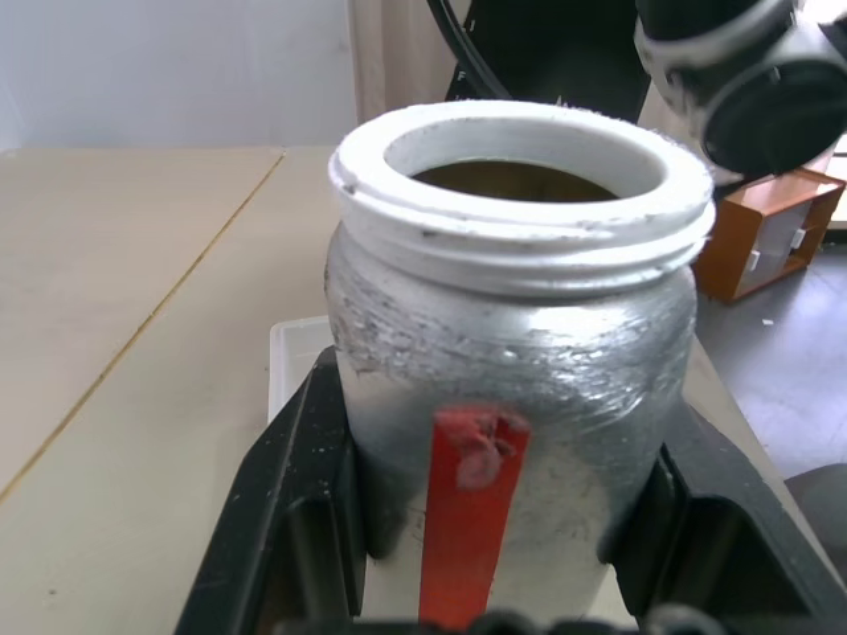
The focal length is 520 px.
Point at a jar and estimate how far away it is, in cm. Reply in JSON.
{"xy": [512, 300], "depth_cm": 5.2}
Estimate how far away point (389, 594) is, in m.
0.076
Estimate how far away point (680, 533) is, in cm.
6.3
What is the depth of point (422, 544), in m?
0.066
